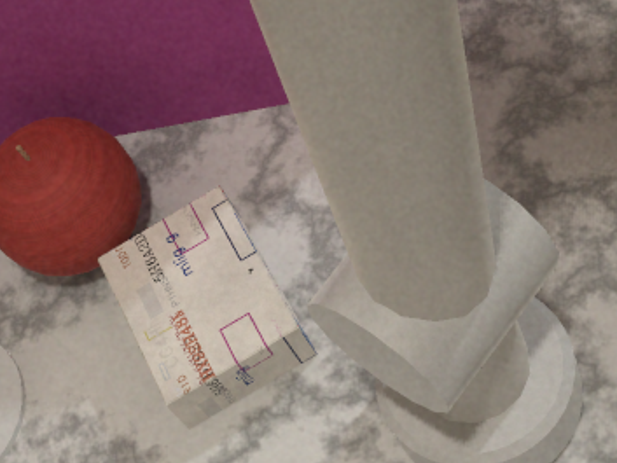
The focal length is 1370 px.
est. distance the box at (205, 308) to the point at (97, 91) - 13.8 cm
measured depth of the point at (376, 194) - 37.8 cm
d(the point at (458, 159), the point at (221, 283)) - 25.8 cm
